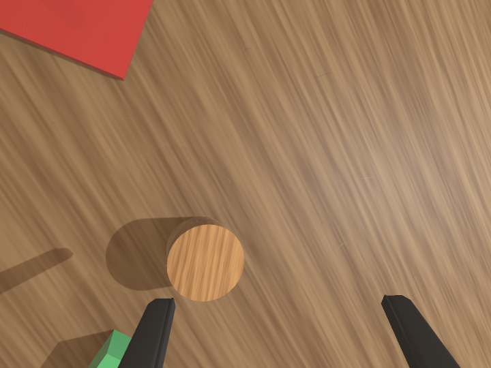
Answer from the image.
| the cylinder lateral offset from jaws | 31 mm to the left. |
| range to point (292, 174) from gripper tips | 108 mm. |
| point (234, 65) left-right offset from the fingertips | 16 mm to the left. |
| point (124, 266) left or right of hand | Left. |
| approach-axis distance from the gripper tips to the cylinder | 46 mm. |
